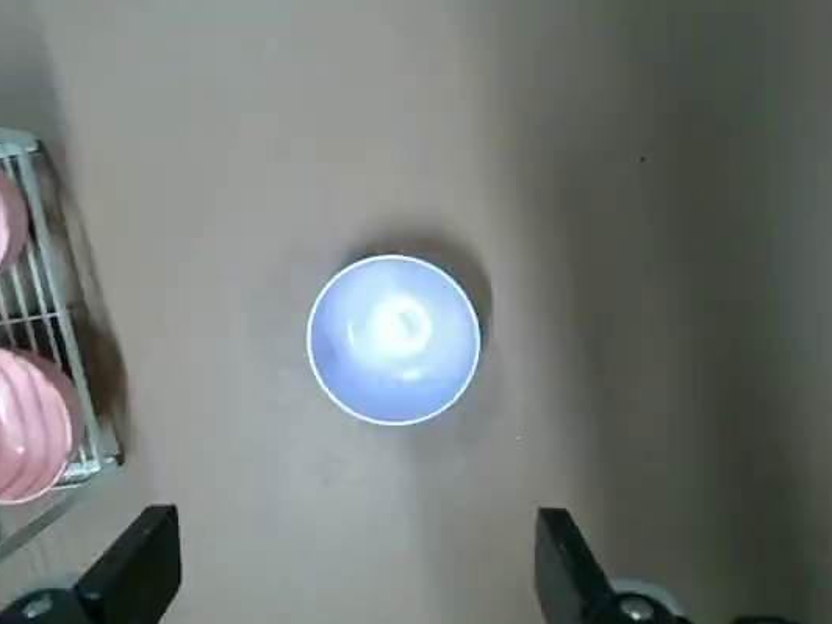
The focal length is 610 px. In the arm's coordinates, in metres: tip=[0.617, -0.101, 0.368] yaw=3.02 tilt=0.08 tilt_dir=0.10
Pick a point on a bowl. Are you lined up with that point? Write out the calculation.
Bowl: at (393, 324)
Where the gripper would land: (423, 321)
Gap right in the image ≈ -0.025 m
Gap up in the image ≈ -0.003 m
Image right, in the arm's axes = (cos(yaw), sin(yaw)) = (cos(3.02), sin(3.02)) = (-0.993, 0.121)
Image up, in the arm's axes = (-sin(yaw), cos(yaw)) = (-0.121, -0.993)
Move = gap right × image right + gap up × image up = -0.025 × (-0.993, 0.121) + (-0.003) × (-0.121, -0.993) = (0.025, 0.000) m
Target = tip + move = (0.617, -0.101) + (0.025, 0.000) = (0.642, -0.101) m
Distance to move = √(0.025² + 0.000²) = 0.025 m
Lined up (within 0.02 m)? 0.025 ≥ 0.02, so no
